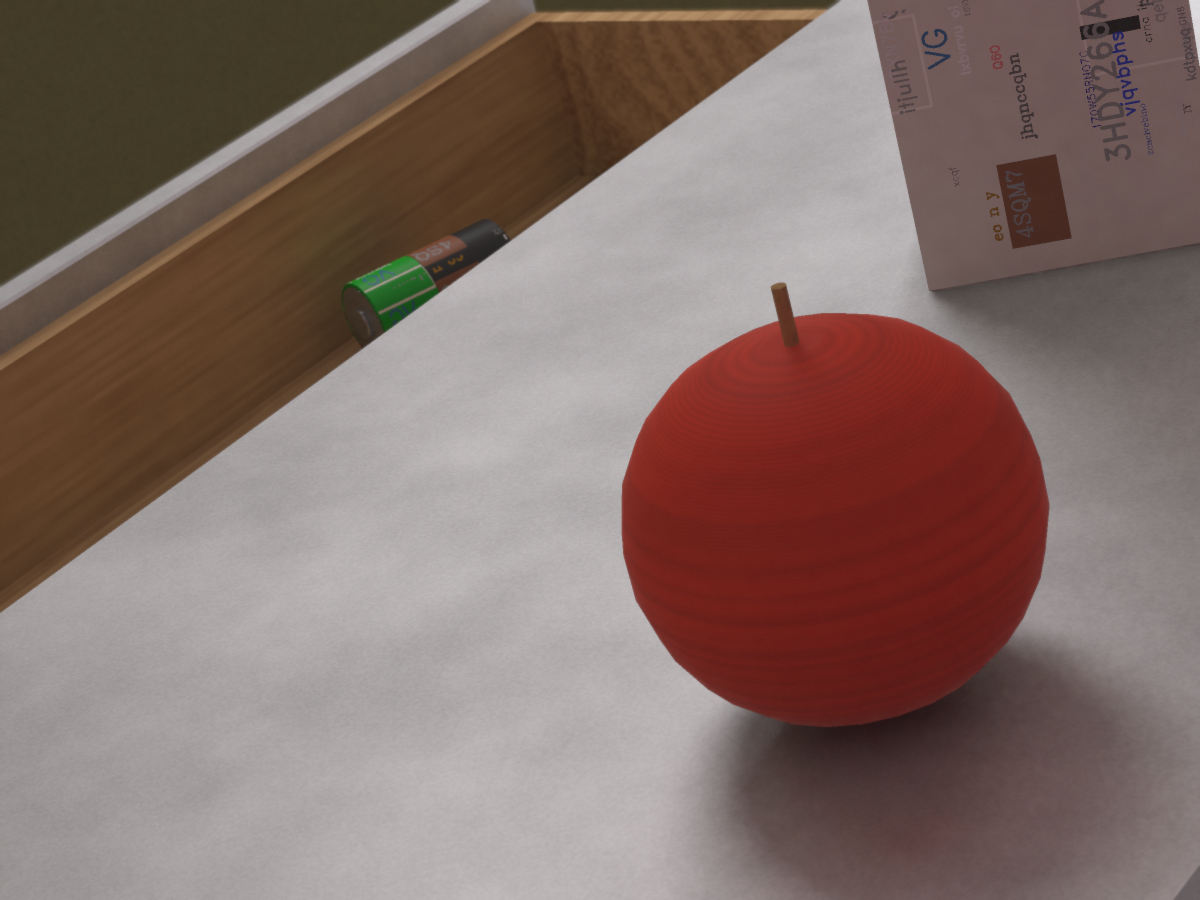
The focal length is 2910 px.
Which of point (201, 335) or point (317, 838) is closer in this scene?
point (317, 838)

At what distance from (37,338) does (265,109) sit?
2.94 metres

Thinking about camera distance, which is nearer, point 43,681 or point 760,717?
point 760,717

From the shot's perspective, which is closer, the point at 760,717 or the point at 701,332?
the point at 760,717

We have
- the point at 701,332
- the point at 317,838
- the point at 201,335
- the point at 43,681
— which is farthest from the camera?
the point at 201,335

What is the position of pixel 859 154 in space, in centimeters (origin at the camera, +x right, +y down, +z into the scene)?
(6.3, -7.2, 70.8)

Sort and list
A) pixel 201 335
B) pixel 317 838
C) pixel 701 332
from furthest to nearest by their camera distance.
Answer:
pixel 201 335 → pixel 701 332 → pixel 317 838

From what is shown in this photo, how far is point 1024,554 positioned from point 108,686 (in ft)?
0.63

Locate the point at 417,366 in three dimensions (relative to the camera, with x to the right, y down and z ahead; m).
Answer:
(-0.041, -0.019, 0.658)

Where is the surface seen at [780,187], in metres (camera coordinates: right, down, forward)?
(0.043, -0.063, 0.702)

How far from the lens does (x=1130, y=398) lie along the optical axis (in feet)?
1.83

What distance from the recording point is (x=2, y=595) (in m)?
0.80

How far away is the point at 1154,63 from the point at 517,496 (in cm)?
15.8

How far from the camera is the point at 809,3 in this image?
3795 mm

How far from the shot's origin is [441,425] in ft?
2.05

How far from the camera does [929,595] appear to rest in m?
0.45

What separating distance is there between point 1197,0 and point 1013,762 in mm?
344

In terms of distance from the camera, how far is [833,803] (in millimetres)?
460

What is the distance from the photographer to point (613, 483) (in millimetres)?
581

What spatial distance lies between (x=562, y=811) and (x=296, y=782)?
5.5 cm

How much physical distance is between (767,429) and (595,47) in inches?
20.30

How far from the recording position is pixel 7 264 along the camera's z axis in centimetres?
371.2

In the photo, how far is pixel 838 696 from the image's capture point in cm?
45.5
